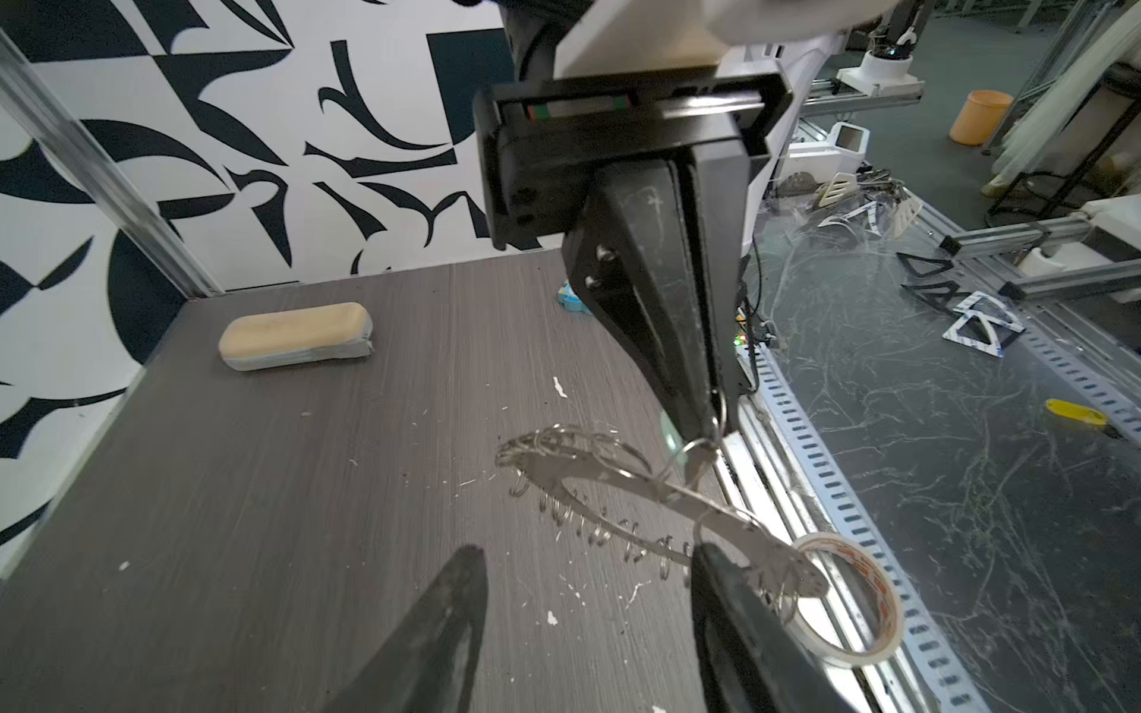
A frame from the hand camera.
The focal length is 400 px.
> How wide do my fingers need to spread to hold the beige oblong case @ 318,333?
7.0 cm
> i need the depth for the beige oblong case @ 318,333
52.4 cm
